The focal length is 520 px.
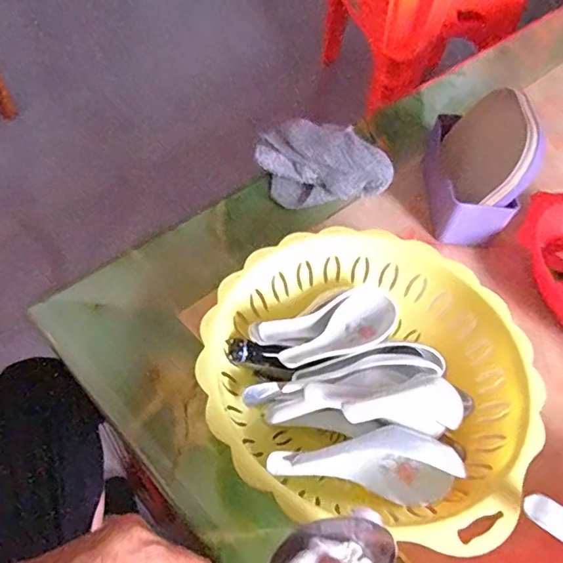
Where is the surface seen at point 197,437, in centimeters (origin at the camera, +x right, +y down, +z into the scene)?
(-6.6, 12.2, 40.3)

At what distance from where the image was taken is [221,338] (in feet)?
1.302

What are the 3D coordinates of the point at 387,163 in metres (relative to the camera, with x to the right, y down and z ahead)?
(0.110, -0.123, 0.538)

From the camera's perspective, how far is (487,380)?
42.0 cm

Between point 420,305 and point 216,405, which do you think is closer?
point 216,405

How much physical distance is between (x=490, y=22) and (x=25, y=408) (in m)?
1.261

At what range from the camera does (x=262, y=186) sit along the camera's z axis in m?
0.581

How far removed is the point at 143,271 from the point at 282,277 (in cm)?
13.8

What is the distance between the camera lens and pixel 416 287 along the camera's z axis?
466 mm

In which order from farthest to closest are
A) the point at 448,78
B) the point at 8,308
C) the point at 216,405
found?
the point at 8,308 → the point at 448,78 → the point at 216,405

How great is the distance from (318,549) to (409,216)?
1.347 feet

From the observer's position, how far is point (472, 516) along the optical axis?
323 millimetres

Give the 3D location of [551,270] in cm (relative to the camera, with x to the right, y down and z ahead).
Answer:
(25.9, -1.0, 49.7)

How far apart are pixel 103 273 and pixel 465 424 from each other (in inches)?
13.64

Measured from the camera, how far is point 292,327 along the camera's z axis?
0.411 meters

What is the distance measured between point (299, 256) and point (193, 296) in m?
0.111

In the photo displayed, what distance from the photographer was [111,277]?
1.596 feet

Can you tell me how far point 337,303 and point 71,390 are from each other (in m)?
0.312

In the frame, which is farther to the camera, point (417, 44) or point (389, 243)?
point (417, 44)

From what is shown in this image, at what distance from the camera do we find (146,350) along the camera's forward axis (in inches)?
17.79

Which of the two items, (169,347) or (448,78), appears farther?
(448,78)

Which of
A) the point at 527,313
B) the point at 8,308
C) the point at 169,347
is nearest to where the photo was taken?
the point at 169,347

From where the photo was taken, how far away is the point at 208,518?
0.378m
